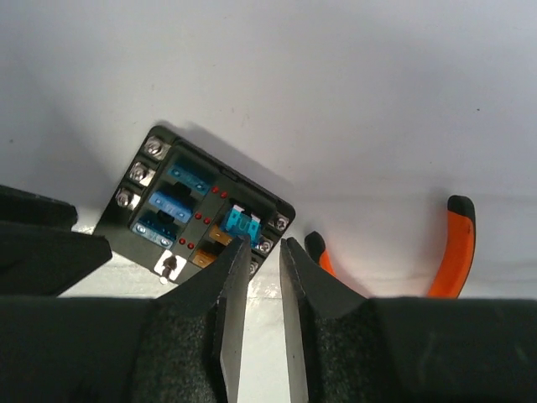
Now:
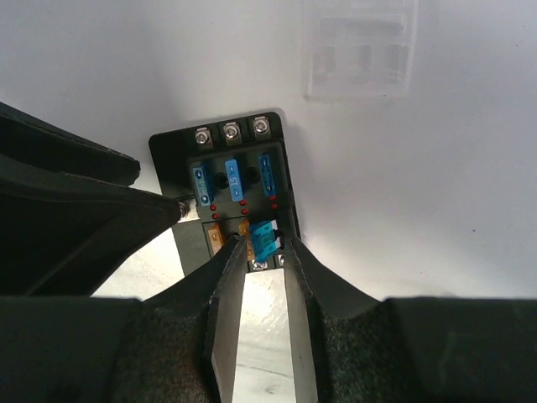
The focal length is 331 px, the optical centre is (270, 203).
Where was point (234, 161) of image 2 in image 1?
moved
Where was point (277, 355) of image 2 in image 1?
hidden
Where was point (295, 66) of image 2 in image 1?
out of view
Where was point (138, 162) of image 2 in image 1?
moved
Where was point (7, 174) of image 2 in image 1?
moved
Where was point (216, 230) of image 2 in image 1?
moved
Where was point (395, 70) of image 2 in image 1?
out of view
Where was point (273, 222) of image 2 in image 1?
moved
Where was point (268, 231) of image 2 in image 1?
moved
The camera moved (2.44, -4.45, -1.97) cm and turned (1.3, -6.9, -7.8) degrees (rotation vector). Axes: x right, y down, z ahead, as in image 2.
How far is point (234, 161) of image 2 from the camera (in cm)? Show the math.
Same point in image 1: it moved, so can't triangulate
Depth ≈ 15.1 cm
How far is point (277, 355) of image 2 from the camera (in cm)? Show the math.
Same point in image 1: hidden, so can't triangulate
Depth ≈ 20.9 cm
